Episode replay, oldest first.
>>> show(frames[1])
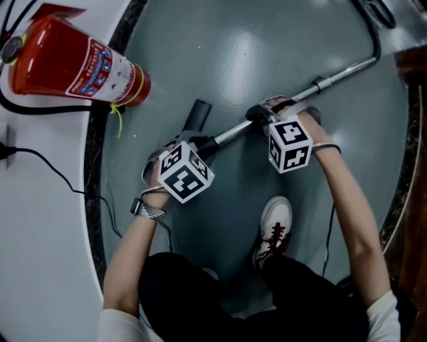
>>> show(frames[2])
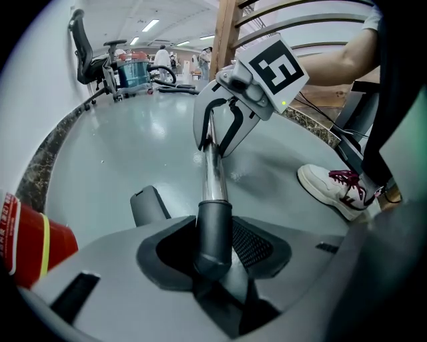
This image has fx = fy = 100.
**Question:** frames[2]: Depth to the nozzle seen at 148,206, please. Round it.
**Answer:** 5 inches

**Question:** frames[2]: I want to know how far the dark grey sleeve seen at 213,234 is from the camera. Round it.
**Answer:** 3 inches

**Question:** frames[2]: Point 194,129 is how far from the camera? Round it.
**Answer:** 6 inches

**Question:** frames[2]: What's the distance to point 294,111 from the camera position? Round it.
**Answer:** 25 inches

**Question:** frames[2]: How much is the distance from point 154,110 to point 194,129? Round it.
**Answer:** 18 inches

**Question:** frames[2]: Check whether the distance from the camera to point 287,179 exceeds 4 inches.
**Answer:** yes

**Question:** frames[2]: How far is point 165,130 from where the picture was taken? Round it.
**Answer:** 12 inches

